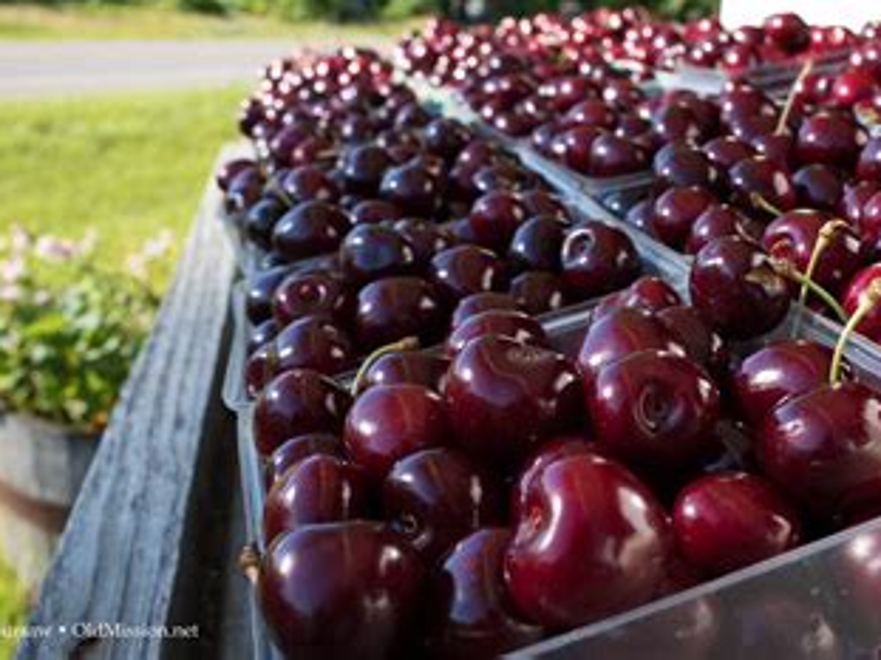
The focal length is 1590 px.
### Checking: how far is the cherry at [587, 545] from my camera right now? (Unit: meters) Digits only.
0.225

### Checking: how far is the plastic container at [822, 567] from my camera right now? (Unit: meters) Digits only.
0.230

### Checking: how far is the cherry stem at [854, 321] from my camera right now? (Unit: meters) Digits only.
0.261

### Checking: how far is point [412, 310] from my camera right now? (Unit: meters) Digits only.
0.352

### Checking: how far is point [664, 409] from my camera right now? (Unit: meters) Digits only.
0.251

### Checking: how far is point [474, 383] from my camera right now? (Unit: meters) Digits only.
0.263

